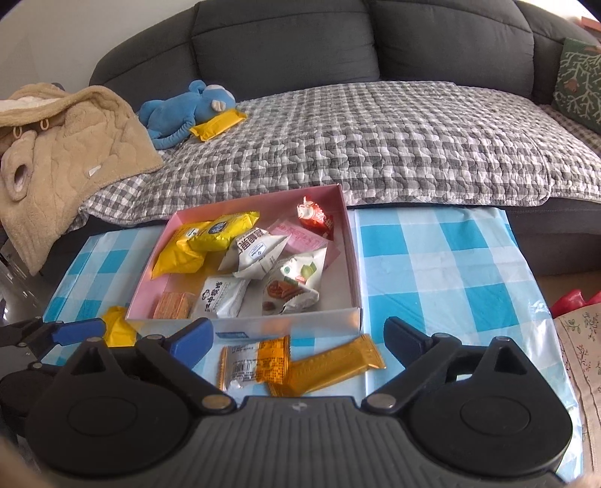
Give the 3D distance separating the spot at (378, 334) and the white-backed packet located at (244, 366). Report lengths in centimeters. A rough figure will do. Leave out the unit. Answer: 13
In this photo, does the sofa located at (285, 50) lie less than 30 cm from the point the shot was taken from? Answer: no
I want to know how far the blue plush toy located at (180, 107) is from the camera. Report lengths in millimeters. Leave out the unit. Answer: 622
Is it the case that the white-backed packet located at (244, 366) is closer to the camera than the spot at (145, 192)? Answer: yes
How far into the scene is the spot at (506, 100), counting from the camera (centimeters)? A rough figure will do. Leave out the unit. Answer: 55
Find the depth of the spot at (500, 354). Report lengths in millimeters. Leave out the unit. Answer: 71
